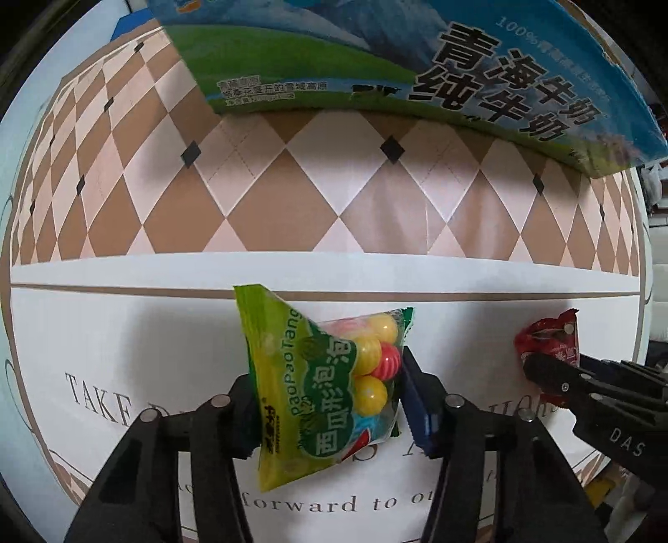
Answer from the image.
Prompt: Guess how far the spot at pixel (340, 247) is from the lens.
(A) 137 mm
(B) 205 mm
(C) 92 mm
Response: (A)

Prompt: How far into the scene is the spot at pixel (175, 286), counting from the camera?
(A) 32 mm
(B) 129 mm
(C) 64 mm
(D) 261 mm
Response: (B)

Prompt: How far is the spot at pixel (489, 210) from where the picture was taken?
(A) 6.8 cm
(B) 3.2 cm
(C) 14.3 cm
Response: (C)

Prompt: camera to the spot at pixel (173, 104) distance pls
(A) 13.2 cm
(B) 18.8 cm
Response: (A)

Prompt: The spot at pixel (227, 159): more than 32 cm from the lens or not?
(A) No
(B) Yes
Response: (A)

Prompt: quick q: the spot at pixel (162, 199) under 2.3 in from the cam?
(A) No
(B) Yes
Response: (A)

